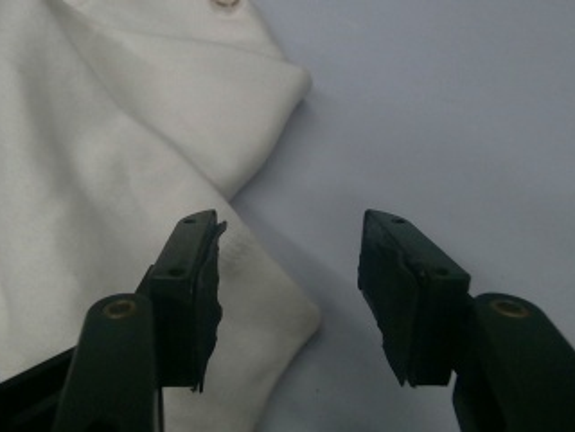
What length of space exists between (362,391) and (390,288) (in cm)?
5.2

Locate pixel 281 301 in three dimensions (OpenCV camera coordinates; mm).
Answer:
(-2, 26, 121)

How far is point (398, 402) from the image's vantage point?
11.8cm

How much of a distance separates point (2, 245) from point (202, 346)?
2.38 inches

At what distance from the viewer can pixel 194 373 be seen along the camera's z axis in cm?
6.8

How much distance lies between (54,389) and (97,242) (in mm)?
44

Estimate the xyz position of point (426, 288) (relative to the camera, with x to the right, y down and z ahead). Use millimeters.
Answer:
(24, 13, 70)

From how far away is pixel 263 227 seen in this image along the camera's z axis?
0.129 metres

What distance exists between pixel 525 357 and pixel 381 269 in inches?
1.32

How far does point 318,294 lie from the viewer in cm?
12.5

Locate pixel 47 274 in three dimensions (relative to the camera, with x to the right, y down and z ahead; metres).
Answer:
(-0.058, 0.014, 0.089)

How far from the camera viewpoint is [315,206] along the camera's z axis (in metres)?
0.133

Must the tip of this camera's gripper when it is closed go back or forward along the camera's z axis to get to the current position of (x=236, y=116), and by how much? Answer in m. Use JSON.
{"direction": "forward", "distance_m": 0.019}

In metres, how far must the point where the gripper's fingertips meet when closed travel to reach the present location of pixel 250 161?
0.033

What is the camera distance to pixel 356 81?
0.151 m

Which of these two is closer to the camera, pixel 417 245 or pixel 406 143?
pixel 417 245

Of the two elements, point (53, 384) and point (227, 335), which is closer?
point (53, 384)

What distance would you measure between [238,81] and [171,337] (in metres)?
0.096

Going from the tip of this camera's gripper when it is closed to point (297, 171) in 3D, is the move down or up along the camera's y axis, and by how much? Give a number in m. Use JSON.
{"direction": "up", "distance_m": 0.022}

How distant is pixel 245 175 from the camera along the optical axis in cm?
13.0

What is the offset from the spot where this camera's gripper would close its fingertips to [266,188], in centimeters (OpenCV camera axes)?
(-0.7, -1.6, 2.1)

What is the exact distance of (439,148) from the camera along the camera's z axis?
0.145 metres

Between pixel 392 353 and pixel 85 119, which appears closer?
pixel 392 353

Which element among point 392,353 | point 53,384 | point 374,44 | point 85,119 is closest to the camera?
point 53,384

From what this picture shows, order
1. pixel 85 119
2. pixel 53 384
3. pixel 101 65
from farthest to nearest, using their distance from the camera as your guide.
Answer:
pixel 101 65 > pixel 85 119 > pixel 53 384

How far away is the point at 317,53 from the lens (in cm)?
15.4
